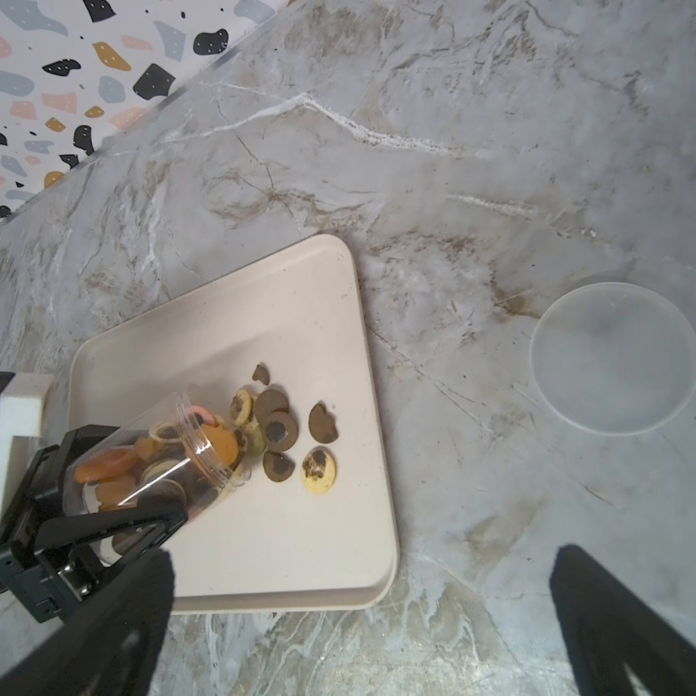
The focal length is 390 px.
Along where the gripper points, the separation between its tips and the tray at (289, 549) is 6 inches.
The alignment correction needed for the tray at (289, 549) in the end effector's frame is 2 inches left and 7 inches down.
